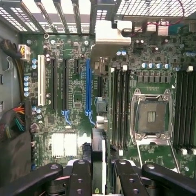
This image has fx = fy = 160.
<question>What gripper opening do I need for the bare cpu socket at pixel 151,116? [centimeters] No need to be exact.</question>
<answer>I'd say 5 centimeters.</answer>
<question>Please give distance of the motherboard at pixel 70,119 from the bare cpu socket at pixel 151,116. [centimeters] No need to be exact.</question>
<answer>Looks like 15 centimeters.</answer>
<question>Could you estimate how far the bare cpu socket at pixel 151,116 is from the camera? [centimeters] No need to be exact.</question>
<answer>The bare cpu socket at pixel 151,116 sits about 29 centimeters away.</answer>
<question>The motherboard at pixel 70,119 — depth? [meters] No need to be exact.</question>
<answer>The camera is 0.29 meters from the motherboard at pixel 70,119.</answer>
